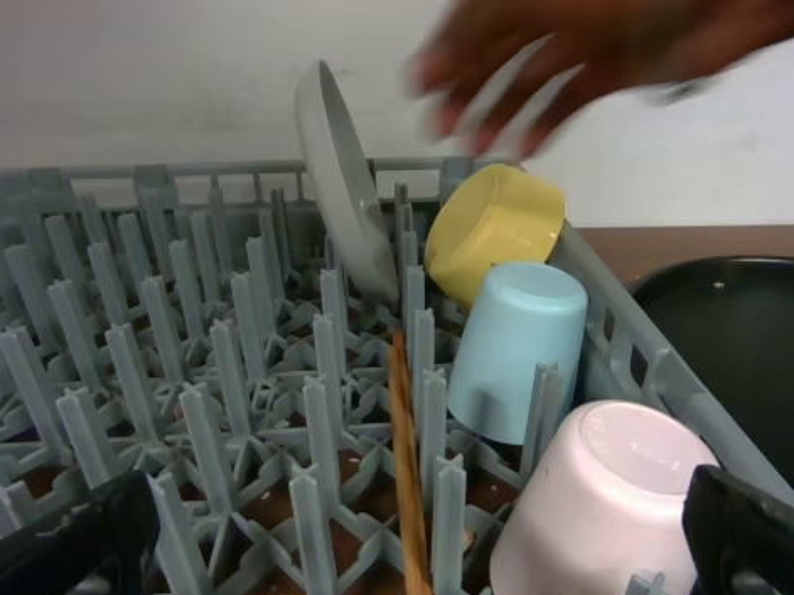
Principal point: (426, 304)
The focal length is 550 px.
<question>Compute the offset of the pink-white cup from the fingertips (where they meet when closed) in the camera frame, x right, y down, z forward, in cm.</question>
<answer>(5.7, 4.2, 8.5)</answer>
